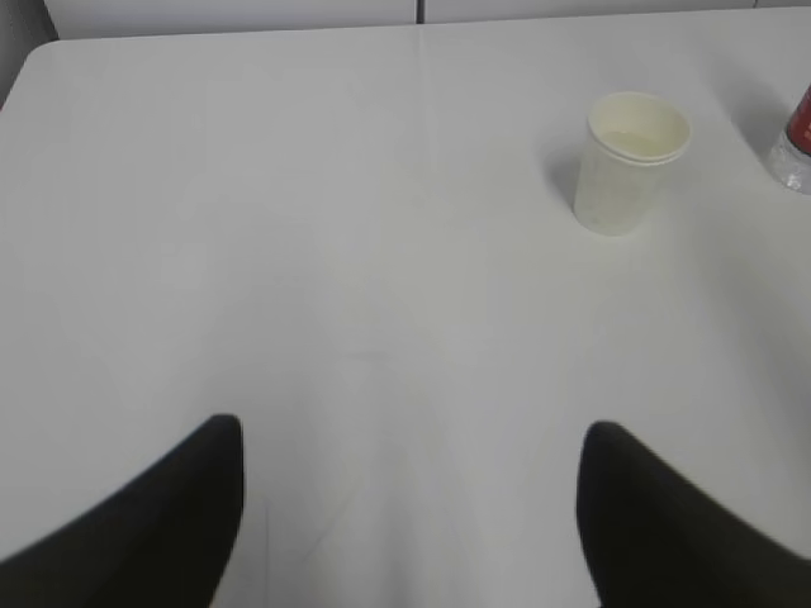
Quick check: the cup wider than 2 cm? Write 1 for yes and 0 for no.
Answer:
1
Tell me the distance from the viewpoint to the cup.
Answer:
~44.3 cm
